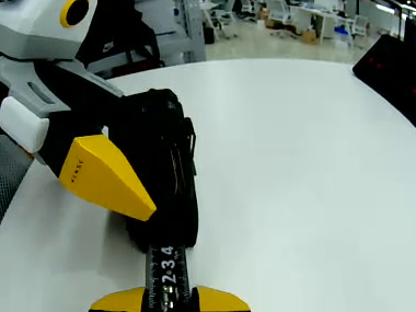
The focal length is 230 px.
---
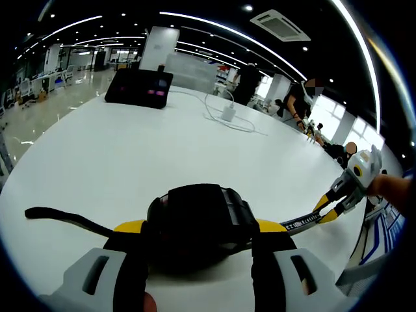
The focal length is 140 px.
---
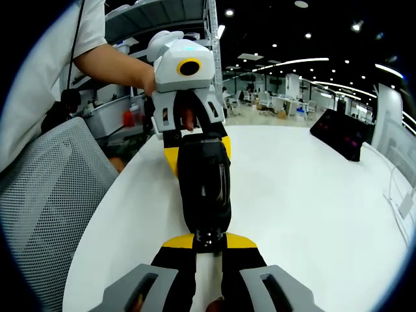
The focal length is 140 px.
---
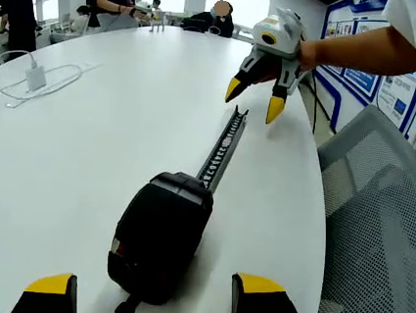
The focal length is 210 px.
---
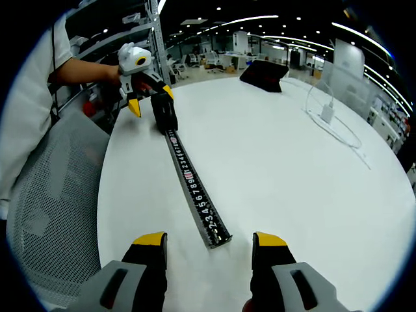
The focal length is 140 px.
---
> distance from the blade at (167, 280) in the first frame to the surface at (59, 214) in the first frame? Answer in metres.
0.122
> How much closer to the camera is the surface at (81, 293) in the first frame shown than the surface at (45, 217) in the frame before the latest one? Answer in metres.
0.037
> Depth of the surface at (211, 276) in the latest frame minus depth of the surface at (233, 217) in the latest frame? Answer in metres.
-0.046
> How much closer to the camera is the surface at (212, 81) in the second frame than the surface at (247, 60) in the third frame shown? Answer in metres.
3.025
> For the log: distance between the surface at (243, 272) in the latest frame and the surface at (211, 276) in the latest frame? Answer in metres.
0.034
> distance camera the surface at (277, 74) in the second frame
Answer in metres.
4.889
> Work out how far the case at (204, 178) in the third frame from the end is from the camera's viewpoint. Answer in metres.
0.110
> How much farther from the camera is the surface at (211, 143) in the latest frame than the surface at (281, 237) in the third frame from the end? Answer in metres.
0.135
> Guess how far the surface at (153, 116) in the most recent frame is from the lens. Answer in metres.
0.354
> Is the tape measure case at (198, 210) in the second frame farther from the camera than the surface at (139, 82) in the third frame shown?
Nope.
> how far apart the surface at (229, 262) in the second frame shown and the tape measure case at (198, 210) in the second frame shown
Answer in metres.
0.105
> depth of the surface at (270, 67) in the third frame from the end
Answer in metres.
4.151
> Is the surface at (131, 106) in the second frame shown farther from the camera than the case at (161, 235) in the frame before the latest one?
Yep.
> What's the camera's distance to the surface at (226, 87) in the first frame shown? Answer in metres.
0.337
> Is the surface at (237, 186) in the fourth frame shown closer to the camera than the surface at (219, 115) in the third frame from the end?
Nope.
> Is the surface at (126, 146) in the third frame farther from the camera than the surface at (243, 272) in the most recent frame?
Yep.
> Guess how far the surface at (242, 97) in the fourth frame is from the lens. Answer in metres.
0.483
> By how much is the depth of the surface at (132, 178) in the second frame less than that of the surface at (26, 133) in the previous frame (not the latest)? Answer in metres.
0.053
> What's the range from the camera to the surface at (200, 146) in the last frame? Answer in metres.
0.246
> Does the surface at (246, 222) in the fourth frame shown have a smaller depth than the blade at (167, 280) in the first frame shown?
Nope.
